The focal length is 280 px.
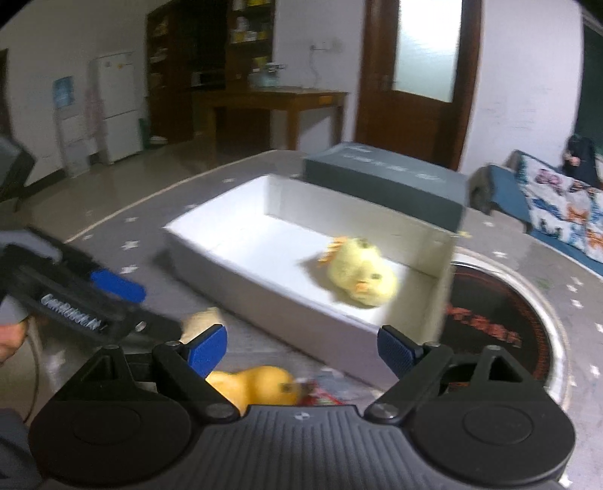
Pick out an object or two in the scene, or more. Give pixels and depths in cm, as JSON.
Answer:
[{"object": "dark grey box", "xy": [384, 181], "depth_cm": 39.5}, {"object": "gourd", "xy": [256, 384], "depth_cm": 16.6}]

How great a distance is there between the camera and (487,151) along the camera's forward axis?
4.935 feet

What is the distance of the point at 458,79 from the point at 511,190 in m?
1.116

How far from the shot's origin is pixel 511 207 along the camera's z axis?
951 millimetres

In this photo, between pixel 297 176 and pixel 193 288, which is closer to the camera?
pixel 193 288

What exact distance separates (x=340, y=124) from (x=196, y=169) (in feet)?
4.570

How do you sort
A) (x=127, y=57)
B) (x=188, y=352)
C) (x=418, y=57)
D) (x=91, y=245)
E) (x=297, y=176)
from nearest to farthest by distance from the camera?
(x=188, y=352)
(x=91, y=245)
(x=297, y=176)
(x=418, y=57)
(x=127, y=57)

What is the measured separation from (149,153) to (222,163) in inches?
49.80

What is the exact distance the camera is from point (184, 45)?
2.535 metres

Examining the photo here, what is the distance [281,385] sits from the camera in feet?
0.557

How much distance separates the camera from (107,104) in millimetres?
2237

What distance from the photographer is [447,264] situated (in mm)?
264

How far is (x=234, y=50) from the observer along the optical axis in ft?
7.010

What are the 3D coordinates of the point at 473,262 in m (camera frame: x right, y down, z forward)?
(0.256, 0.003, 0.361)

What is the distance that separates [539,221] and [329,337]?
5.503 ft

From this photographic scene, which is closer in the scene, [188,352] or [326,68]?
[188,352]

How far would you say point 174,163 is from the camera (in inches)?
103.85

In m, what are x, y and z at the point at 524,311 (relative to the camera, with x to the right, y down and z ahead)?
(0.296, 0.068, 0.280)
